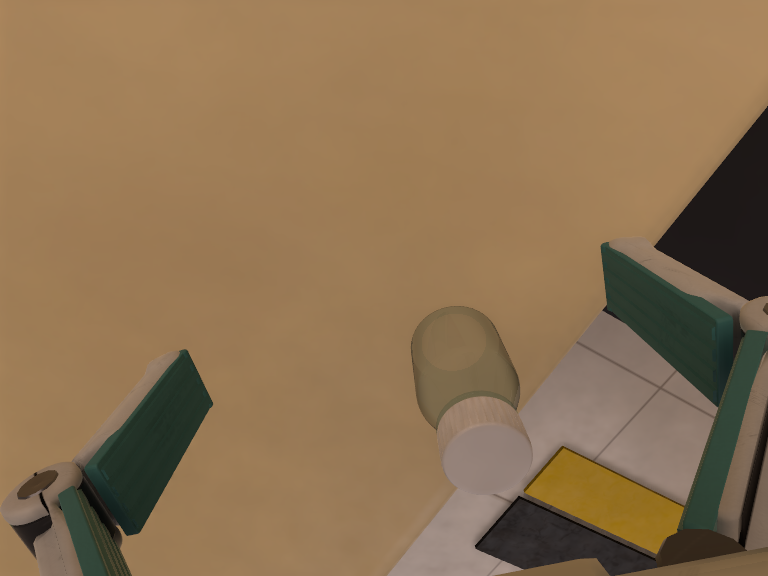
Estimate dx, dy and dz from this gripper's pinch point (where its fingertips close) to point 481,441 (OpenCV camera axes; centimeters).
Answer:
(3.0, 3.8, -0.4)

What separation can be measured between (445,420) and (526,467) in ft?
0.104

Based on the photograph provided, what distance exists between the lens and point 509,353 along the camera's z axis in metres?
0.252

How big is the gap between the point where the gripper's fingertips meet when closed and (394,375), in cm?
9.1

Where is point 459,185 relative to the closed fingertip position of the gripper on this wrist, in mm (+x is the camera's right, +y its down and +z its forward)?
(30, -59, 48)

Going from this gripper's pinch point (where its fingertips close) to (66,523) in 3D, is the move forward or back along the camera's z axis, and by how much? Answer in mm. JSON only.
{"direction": "back", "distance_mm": 68}

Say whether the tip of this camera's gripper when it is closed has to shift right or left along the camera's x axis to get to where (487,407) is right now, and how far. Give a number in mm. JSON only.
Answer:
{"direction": "right", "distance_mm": 33}

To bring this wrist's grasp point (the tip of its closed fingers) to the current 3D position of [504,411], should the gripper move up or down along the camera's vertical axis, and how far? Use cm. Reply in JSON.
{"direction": "down", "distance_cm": 2.9}

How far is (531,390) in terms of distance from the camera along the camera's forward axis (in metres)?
0.264

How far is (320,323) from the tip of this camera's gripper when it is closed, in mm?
81

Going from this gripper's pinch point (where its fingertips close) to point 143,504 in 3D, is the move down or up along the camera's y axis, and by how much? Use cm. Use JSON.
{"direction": "down", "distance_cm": 4.4}

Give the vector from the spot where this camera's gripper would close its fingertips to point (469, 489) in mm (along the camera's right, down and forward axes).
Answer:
(27, 58, 4)

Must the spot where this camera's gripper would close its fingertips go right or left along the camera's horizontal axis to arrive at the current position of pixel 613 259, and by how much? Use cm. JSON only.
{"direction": "right", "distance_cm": 6.7}

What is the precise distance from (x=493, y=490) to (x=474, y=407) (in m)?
0.031

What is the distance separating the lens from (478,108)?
0.681 ft

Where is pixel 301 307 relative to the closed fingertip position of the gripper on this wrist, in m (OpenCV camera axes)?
(-0.044, -0.004, 0.070)

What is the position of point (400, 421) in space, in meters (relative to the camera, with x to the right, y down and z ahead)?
(0.009, 0.072, 0.268)

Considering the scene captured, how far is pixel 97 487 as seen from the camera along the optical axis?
0.405 feet

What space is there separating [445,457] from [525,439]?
28mm

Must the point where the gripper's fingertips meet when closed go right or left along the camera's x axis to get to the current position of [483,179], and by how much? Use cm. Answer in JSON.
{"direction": "right", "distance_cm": 4.1}
